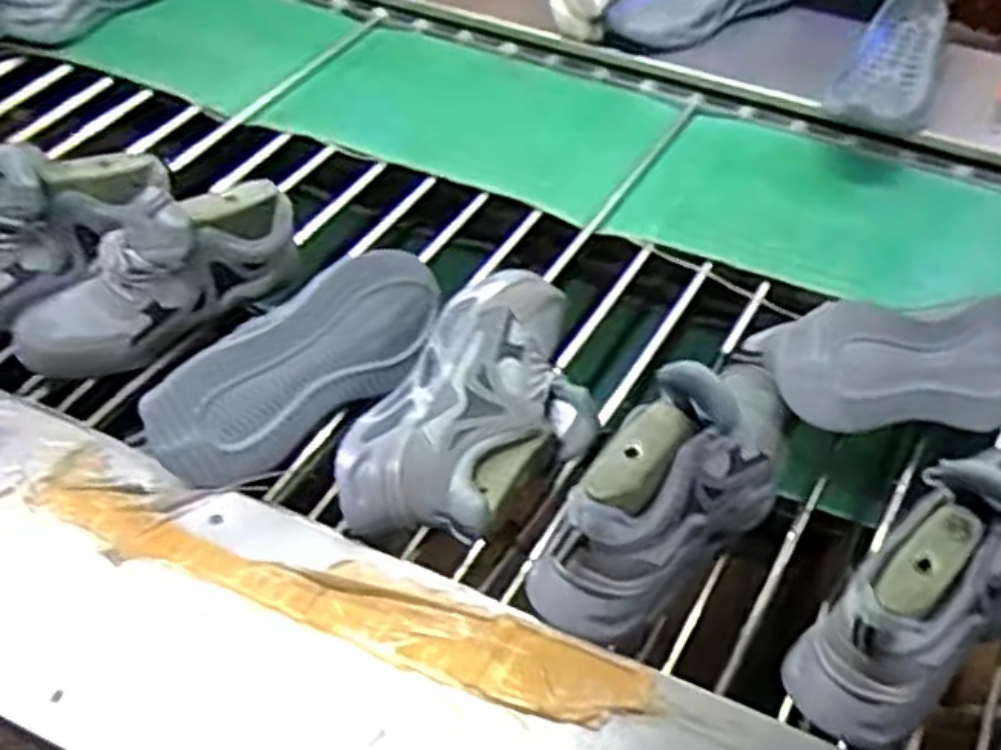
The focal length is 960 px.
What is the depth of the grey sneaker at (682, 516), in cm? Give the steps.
Edges: (765, 369), (569, 634)
Physical span across the line of sight ≈ 26.5 cm
Apparent span = √((765 - 569)² + (634 - 369)²) = 330 px
Distance = focal length · physical span / apparent span = 960 · 26.5 / 330 = 77.1 cm
